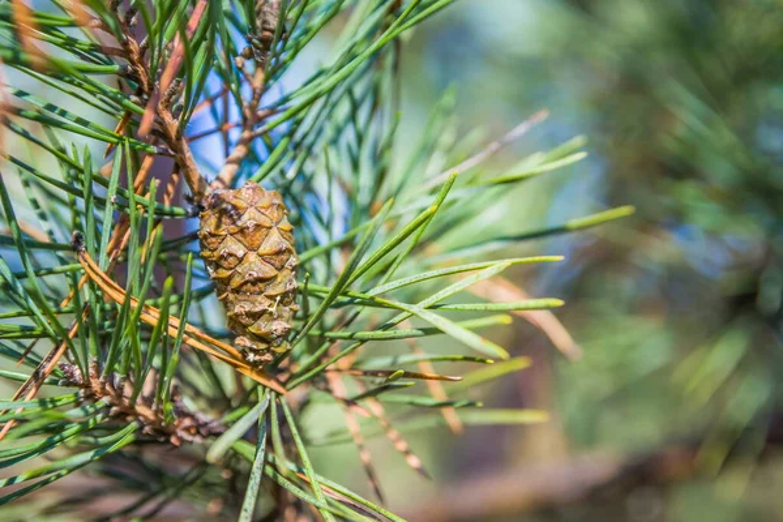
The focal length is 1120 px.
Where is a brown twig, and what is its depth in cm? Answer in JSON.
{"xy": [141, 406], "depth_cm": 27.1}
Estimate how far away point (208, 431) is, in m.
0.287
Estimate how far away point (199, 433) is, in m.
0.287
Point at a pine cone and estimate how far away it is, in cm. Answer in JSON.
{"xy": [252, 266], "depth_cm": 26.7}
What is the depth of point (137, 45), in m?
0.257
